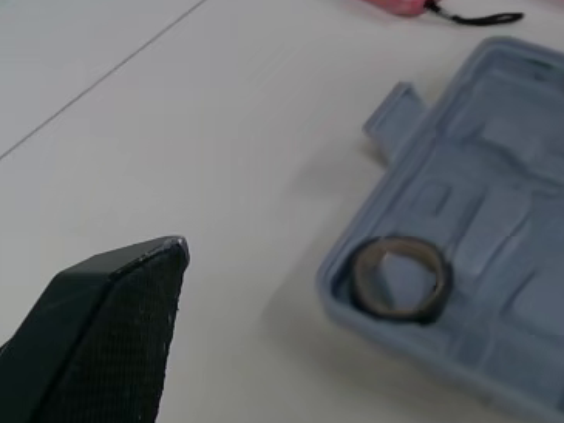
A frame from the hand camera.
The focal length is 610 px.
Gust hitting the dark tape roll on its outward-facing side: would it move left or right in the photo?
left
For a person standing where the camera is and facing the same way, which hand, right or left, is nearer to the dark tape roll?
right
